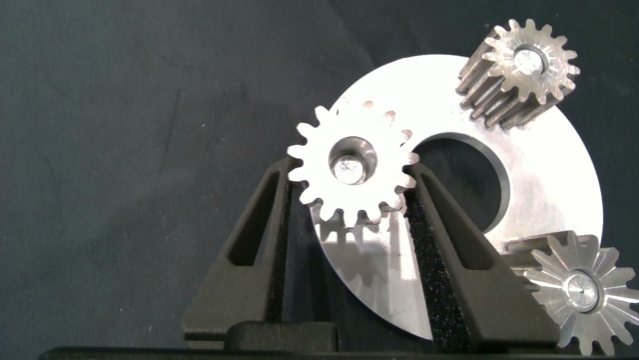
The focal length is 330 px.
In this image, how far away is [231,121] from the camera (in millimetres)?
168

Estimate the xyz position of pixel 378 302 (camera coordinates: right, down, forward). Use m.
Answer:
(0.027, 0.055, 0.145)

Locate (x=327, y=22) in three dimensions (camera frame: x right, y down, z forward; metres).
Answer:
(0.005, -0.091, 0.187)

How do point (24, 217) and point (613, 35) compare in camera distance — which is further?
point (613, 35)

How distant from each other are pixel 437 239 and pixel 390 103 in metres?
0.098

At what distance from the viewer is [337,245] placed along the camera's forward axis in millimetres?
149

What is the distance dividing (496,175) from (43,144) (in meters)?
0.230

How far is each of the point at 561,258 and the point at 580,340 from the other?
1.11 inches

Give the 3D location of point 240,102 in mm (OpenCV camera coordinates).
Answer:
(-42, -41, 171)

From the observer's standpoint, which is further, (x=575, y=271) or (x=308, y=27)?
(x=308, y=27)

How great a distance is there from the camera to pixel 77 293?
14.3 cm

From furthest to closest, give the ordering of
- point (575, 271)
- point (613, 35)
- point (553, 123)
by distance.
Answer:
point (613, 35)
point (553, 123)
point (575, 271)

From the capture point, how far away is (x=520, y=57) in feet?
0.474

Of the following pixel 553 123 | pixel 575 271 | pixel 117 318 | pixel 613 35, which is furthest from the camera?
pixel 613 35

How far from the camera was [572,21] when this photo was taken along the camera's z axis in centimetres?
19.4

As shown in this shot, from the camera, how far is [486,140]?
0.540 ft

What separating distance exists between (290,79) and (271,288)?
0.427 feet

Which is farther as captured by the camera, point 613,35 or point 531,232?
point 613,35

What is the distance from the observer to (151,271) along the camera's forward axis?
147 millimetres

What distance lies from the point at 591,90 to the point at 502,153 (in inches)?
2.93

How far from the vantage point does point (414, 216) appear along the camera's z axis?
10.5cm

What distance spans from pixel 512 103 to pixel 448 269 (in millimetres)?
103

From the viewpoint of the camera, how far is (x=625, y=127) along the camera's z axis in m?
0.176
